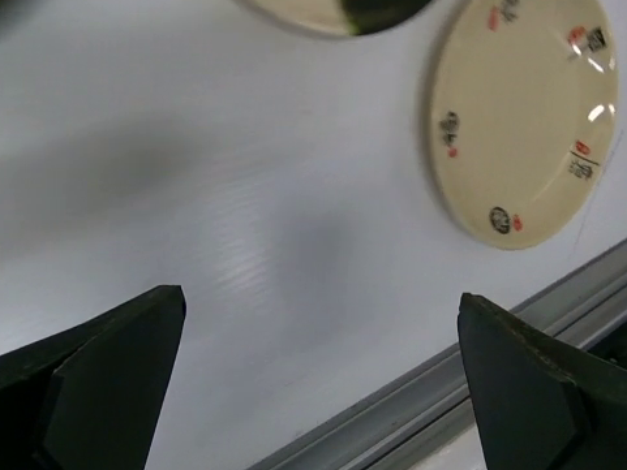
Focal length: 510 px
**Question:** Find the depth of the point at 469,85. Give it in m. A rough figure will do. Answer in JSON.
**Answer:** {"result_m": 0.27}

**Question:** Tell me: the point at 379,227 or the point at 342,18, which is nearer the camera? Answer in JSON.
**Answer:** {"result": "point at 342,18"}

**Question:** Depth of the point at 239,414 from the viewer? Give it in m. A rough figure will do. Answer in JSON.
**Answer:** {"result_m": 0.24}

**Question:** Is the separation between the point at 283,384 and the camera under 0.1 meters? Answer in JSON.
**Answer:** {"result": false}

